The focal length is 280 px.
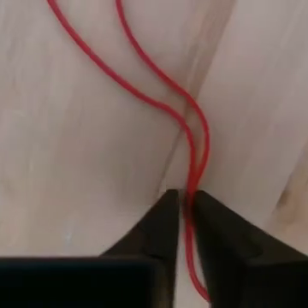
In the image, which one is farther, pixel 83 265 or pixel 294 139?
pixel 294 139

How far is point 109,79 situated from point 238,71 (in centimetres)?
4.4

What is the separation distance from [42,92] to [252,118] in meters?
0.074

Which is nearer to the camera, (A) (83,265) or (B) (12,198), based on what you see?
(A) (83,265)

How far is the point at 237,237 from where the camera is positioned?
67 mm

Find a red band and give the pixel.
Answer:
(156, 102)

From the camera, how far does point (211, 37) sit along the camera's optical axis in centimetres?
9.2

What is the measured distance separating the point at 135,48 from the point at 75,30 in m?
0.020

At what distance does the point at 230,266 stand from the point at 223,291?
1.0 centimetres

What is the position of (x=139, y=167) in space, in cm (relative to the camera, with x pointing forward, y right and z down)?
(10.2, -0.5, 0.5)

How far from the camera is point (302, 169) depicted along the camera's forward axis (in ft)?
0.336

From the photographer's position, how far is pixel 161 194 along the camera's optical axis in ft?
0.345

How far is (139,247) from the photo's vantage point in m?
0.063

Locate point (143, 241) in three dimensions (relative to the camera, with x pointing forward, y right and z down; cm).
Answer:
(6.6, -0.3, 2.1)

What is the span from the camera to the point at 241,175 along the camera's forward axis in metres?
0.103

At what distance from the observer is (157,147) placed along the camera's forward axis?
0.101m

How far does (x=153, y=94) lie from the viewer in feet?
0.316
